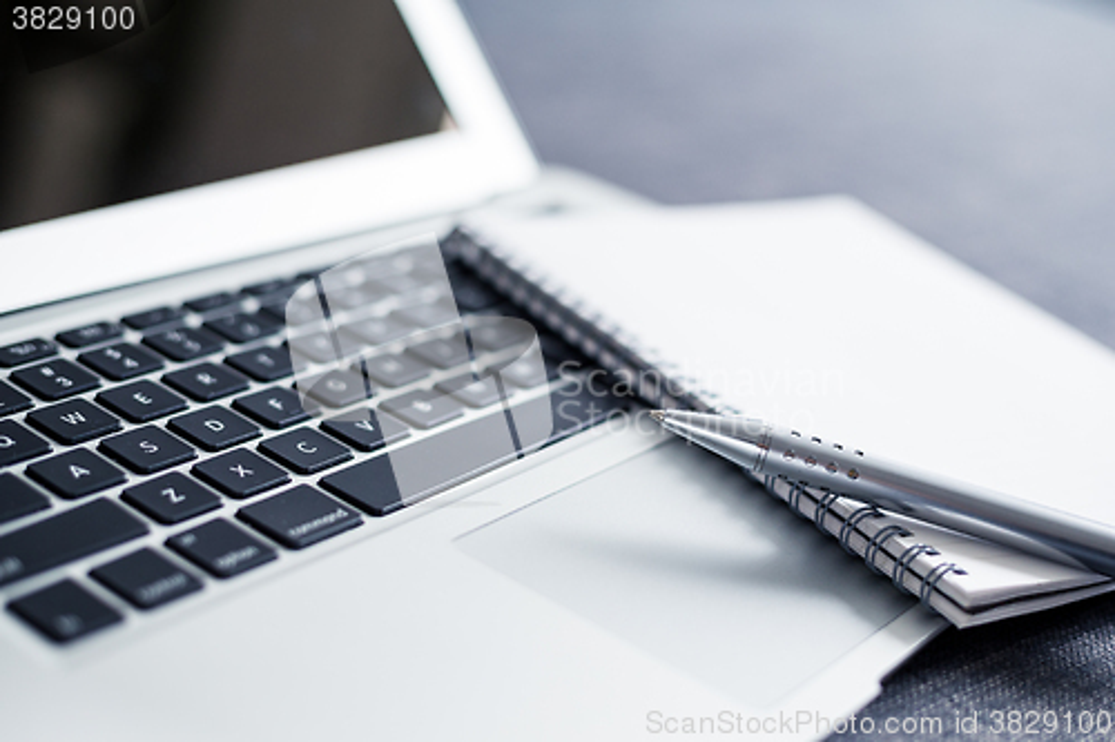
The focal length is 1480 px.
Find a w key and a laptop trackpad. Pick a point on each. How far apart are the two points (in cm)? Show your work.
W key: pixel (74, 422), depth ≈ 32.9 cm
Laptop trackpad: pixel (694, 573), depth ≈ 31.7 cm
Offset across the image ≈ 14.0 cm
Depth offset = 32.9 - 31.7 = 1.2 cm
Straight-line distance = √(offset across the image² + depth offset²) = √(14.0² + 1.2²) = 14.1 cm
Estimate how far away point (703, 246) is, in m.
0.446
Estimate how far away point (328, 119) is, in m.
0.433
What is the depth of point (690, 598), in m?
0.310
